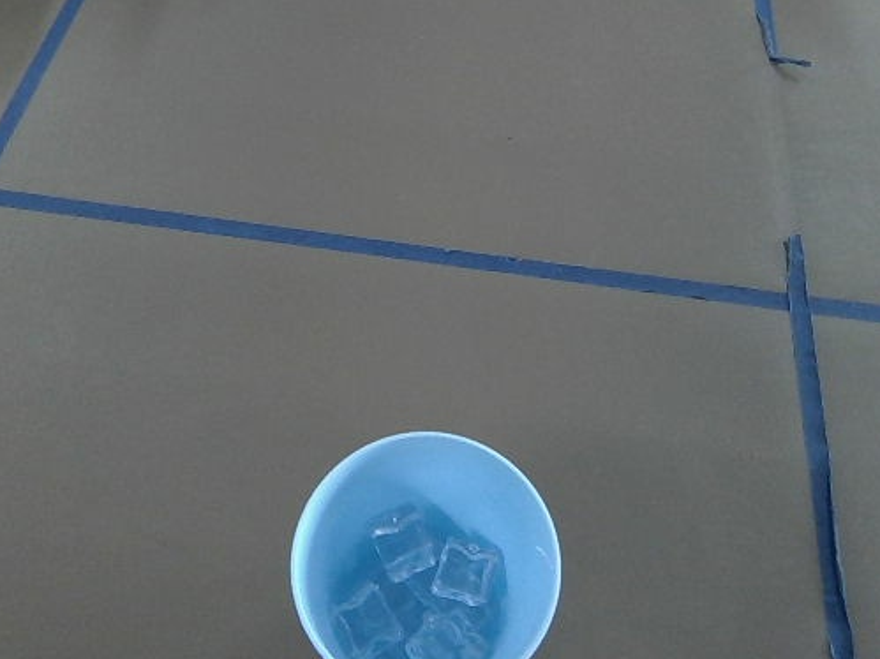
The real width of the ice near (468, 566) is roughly 0.02m.
